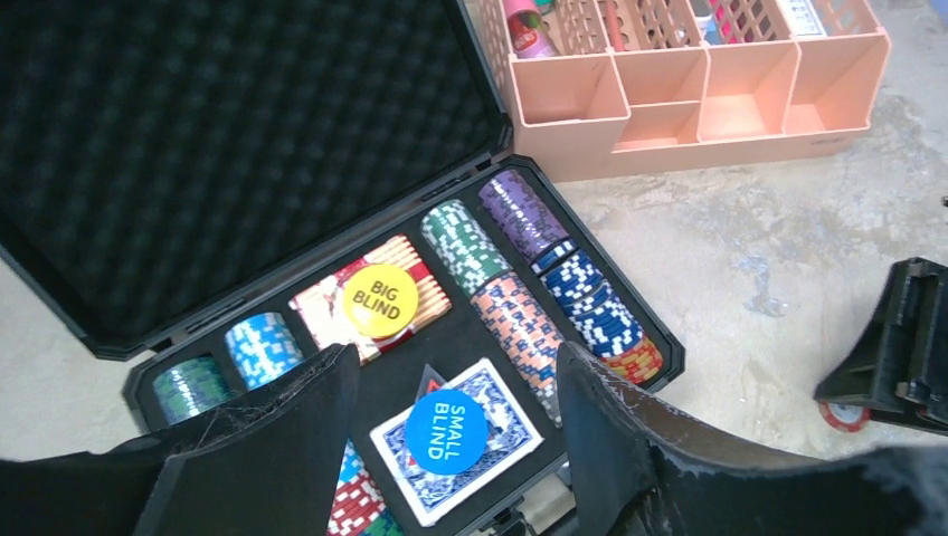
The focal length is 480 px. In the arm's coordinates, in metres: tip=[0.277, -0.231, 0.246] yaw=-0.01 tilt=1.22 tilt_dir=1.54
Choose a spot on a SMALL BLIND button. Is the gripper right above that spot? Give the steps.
SMALL BLIND button: at (446, 430)
Going straight down, the gripper lands at: (452, 412)
Error right in the image ≈ -0.004 m
Error up in the image ≈ -0.010 m
Image right, in the arm's axes = (cos(yaw), sin(yaw)) = (cos(-0.01), sin(-0.01)) = (1.000, -0.010)
Image up, in the arm's axes = (-sin(yaw), cos(yaw)) = (0.010, 1.000)
Move = error right × image right + error up × image up = -0.004 × (1.000, -0.010) + (-0.010) × (0.010, 1.000) = (-0.004, -0.010) m
New position = tip + move = (0.277, -0.231) + (-0.004, -0.010) = (0.273, -0.241) m
Distance to move = √((-0.004)² + (-0.010)²) = 0.011 m
Lined up (within 0.02 m)? 0.011 < 0.02, so yes
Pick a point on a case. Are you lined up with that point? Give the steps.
Case: at (223, 144)
Going straight down, the gripper lands at: (452, 412)
Error right in the image ≈ -0.161 m
Error up in the image ≈ 0.171 m
Image right, in the arm's axes = (cos(yaw), sin(yaw)) = (cos(-0.01), sin(-0.01)) = (1.000, -0.010)
Image up, in the arm's axes = (-sin(yaw), cos(yaw)) = (0.010, 1.000)
Move = error right × image right + error up × image up = -0.161 × (1.000, -0.010) + 0.171 × (0.010, 1.000) = (-0.159, 0.173) m
New position = tip + move = (0.277, -0.231) + (-0.159, 0.173) = (0.118, -0.058) m
Distance to move = √((-0.159)² + 0.173²) = 0.235 m
Lined up (within 0.02 m)? 0.235 ≥ 0.02, so no
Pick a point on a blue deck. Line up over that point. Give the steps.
Blue deck: at (509, 420)
Going straight down, the gripper lands at: (452, 412)
Error right in the image ≈ 0.036 m
Error up in the image ≈ -0.003 m
Image right, in the arm's axes = (cos(yaw), sin(yaw)) = (cos(-0.01), sin(-0.01)) = (1.000, -0.010)
Image up, in the arm's axes = (-sin(yaw), cos(yaw)) = (0.010, 1.000)
Move = error right × image right + error up × image up = 0.036 × (1.000, -0.010) + (-0.003) × (0.010, 1.000) = (0.036, -0.003) m
New position = tip + move = (0.277, -0.231) + (0.036, -0.003) = (0.313, -0.234) m
Distance to move = √(0.036² + (-0.003)²) = 0.036 m
Lined up already (within 0.02 m)? 0.036 ≥ 0.02, so no
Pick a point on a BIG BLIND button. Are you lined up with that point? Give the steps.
BIG BLIND button: at (379, 299)
Going straight down, the gripper lands at: (452, 412)
Error right in the image ≈ -0.050 m
Error up in the image ≈ 0.071 m
Image right, in the arm's axes = (cos(yaw), sin(yaw)) = (cos(-0.01), sin(-0.01)) = (1.000, -0.010)
Image up, in the arm's axes = (-sin(yaw), cos(yaw)) = (0.010, 1.000)
Move = error right × image right + error up × image up = -0.050 × (1.000, -0.010) + 0.071 × (0.010, 1.000) = (-0.049, 0.071) m
New position = tip + move = (0.277, -0.231) + (-0.049, 0.071) = (0.228, -0.160) m
Distance to move = √((-0.049)² + 0.071²) = 0.086 m
Lined up (within 0.02 m)? 0.086 ≥ 0.02, so no
